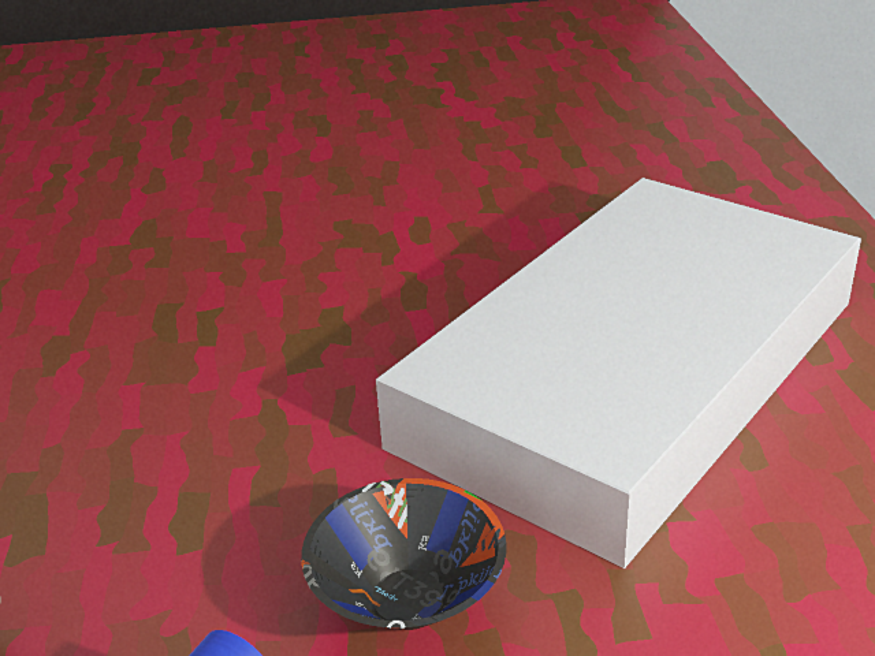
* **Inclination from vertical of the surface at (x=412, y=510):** 39 degrees
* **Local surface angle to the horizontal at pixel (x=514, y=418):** 0 degrees
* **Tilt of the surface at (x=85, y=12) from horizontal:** 90 degrees
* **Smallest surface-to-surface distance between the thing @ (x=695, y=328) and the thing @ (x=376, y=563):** 2.5 centimetres
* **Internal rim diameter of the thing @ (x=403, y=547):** 7.5 centimetres
